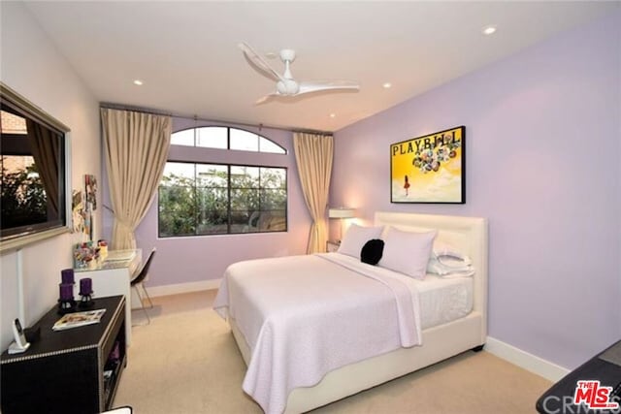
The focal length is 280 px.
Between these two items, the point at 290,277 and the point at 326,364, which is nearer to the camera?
the point at 326,364

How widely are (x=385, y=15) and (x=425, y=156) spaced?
1734 millimetres

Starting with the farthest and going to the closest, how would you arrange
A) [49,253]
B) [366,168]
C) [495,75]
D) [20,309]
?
1. [366,168]
2. [495,75]
3. [49,253]
4. [20,309]

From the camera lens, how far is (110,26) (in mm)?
2094

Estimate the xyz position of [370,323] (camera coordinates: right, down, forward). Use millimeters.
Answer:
(437, 852, 2035)

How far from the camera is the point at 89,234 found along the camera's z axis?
315 centimetres

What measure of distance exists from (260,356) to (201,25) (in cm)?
238

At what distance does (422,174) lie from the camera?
3.32m

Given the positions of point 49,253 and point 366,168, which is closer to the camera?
point 49,253

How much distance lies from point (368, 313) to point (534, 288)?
60.2 inches

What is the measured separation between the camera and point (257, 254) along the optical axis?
194 inches

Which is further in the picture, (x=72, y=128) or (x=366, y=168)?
(x=366, y=168)

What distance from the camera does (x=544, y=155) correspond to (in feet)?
7.52

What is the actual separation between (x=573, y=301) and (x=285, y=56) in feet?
9.42

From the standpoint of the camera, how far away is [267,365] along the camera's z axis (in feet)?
5.64

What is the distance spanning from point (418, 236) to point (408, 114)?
166 centimetres

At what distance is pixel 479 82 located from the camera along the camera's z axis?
275cm

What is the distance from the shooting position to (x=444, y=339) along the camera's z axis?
2.43 metres

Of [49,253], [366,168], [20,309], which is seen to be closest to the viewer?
[20,309]

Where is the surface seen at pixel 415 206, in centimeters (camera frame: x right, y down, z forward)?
(131, -1, 347)

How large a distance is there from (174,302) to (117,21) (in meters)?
3.39

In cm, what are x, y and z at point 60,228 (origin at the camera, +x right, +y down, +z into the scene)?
(-196, 17, 218)

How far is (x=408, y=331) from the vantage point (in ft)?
7.00
